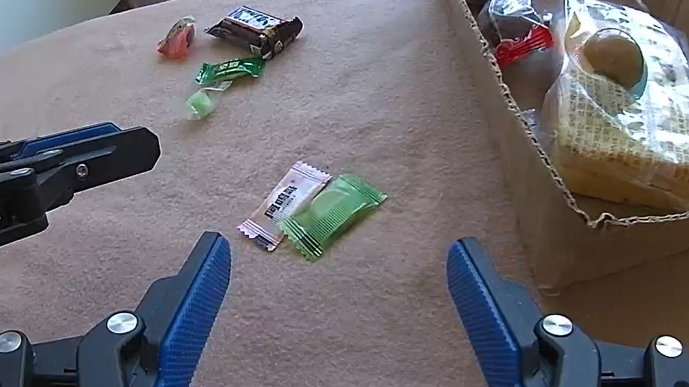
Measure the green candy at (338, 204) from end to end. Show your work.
True size ≈ 4.5 cm
Endpoints: (293, 244), (365, 181)
Size in pixels = √((365 - 293)² + (244 - 181)²) = 96 px
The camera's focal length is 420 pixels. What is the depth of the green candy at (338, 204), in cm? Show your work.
Depth = focal length × true size / size in pixels = 420 × 4.5 / 96 = 19.7 cm
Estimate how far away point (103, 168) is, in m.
0.14
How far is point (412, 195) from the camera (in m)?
0.19
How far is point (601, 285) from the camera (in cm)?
13.5
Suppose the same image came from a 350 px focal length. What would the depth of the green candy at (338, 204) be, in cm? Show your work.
Depth = focal length × true size / size in pixels = 350 × 4.5 / 96 = 16.4 cm
